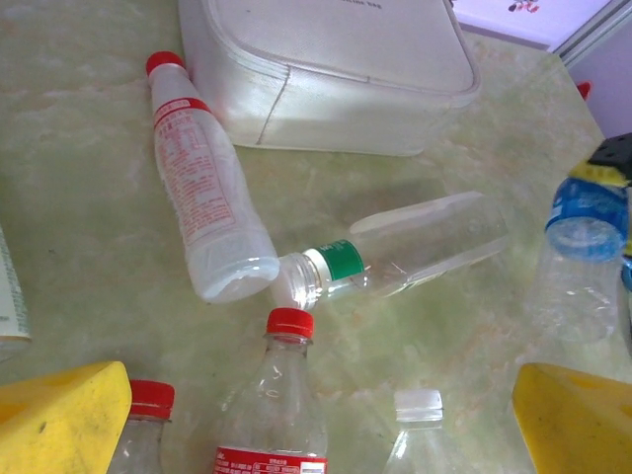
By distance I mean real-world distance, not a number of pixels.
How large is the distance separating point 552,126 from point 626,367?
344 millimetres

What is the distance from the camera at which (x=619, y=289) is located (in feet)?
1.569

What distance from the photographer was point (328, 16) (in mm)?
306

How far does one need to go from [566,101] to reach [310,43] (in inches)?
21.49

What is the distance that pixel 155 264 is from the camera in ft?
0.873

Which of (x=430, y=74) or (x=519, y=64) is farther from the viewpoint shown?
(x=519, y=64)

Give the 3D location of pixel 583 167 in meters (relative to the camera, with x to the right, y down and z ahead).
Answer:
(0.252, -0.065, 0.362)

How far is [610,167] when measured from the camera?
1.101 ft

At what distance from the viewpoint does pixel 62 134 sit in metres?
0.276

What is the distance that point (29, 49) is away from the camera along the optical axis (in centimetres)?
29.1

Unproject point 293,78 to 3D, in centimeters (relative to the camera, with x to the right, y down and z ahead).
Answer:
(-1.6, -11.1, 27.1)

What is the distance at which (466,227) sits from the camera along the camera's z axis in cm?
31.3

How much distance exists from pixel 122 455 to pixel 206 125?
21.0 cm

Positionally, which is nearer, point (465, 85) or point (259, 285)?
point (259, 285)

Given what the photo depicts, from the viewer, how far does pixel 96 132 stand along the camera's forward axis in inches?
11.29

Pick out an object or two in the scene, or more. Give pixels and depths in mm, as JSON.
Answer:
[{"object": "green-banded bottle", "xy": [415, 246], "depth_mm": 290}, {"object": "red-capped bottle", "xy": [202, 188], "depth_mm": 244}]

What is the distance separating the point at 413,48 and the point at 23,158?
12.35 inches

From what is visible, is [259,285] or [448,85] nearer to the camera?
[259,285]
